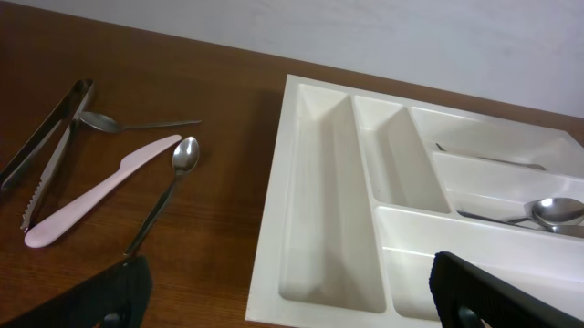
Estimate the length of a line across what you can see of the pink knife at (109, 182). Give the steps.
Real size ≈ 16.2 cm
Endpoints: (28, 245), (171, 136)
Size in the image = √((171 − 28)² + (245 − 136)²) = 180 px
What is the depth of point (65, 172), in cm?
28.2
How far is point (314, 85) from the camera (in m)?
0.407
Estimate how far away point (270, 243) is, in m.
0.207
